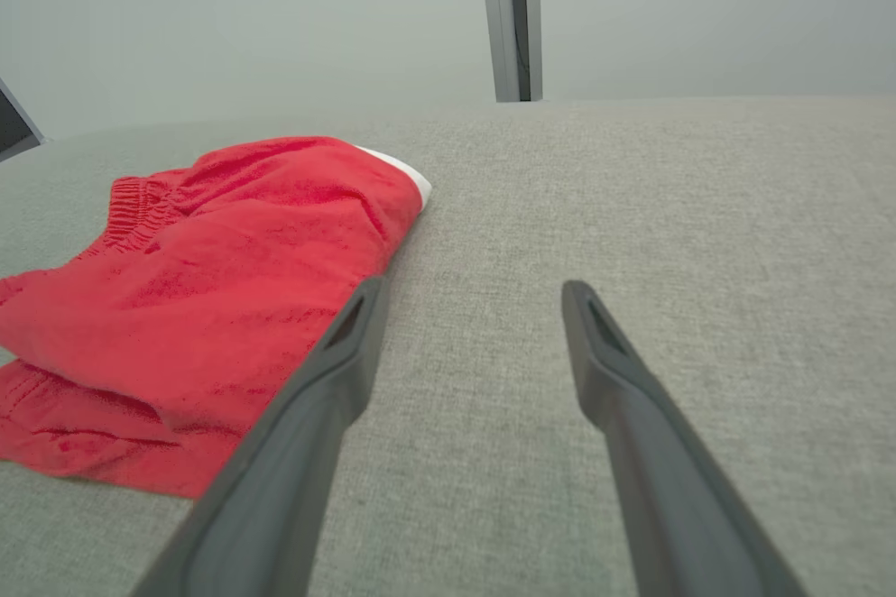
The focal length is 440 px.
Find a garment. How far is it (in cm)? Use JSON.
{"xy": [159, 334], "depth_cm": 14.0}
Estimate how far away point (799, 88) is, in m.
0.561
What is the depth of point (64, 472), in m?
0.147
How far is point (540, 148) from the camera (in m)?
0.282
